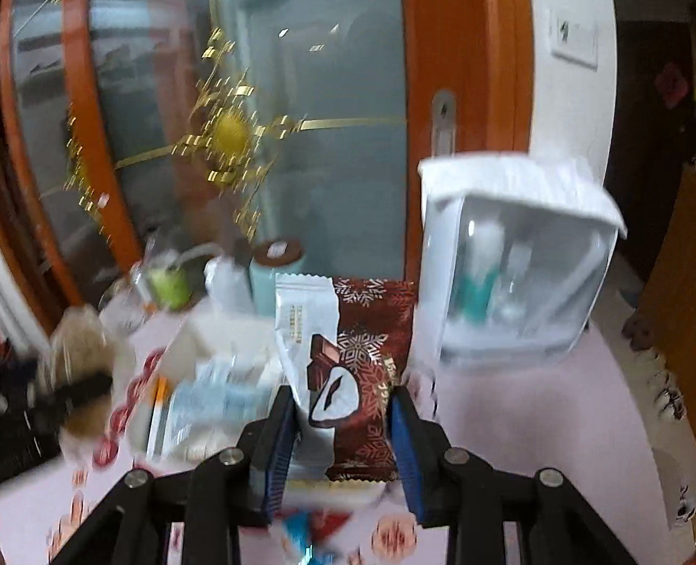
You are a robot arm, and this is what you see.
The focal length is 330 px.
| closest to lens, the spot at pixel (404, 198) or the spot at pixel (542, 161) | the spot at pixel (542, 161) |
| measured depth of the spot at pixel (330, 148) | 19.3 inches |
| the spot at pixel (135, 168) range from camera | 21.0 inches |
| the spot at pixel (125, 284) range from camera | 24.0 inches |
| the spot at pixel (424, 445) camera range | 3.2 inches |
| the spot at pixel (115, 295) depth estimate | 23.2 inches |
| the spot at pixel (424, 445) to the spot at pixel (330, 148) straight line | 19.3 inches |
